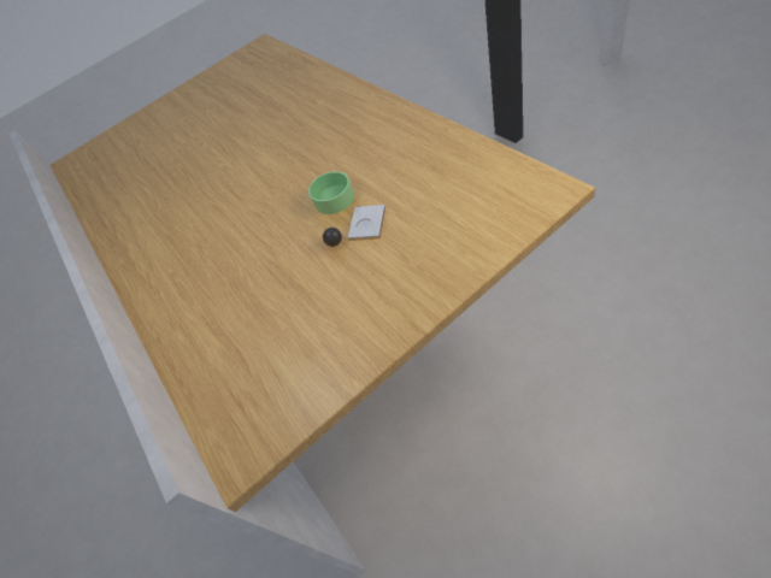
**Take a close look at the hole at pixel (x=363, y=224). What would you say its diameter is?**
36 mm

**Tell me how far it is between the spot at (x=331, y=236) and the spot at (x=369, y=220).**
98 mm

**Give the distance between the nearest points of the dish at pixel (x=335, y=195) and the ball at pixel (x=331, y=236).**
73 mm

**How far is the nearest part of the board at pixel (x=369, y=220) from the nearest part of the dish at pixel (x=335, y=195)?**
27 mm

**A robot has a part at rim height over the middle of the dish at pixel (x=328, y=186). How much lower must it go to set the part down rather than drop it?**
39 mm

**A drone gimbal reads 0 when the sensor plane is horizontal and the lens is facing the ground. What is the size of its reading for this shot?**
39°

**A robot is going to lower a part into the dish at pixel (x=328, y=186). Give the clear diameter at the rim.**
92 mm

